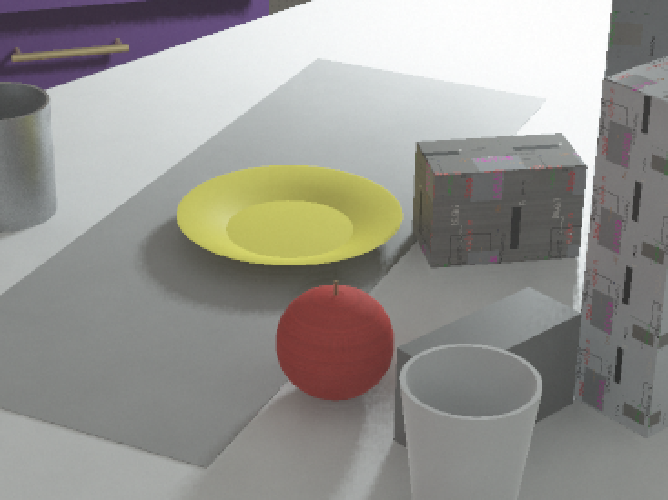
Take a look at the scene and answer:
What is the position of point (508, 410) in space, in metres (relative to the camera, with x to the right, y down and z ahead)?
(0.102, 0.093, 0.952)

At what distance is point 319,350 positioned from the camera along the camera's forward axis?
1037 millimetres

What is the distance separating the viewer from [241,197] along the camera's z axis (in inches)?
52.30

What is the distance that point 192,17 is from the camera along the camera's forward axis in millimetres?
2232

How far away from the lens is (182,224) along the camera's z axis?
49.71 inches

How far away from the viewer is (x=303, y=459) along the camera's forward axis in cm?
101.9

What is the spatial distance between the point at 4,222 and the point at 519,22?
26.88 inches

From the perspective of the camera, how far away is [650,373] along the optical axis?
1023 millimetres

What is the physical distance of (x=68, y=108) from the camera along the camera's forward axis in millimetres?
1515

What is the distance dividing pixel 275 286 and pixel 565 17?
67.6 cm

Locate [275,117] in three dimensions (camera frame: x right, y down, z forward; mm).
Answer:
(-54, -122, 1500)

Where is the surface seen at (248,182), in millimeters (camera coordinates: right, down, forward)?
(-71, -56, 1342)

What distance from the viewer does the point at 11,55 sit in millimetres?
2148

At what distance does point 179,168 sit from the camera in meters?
1.398

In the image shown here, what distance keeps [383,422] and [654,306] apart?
0.621 ft
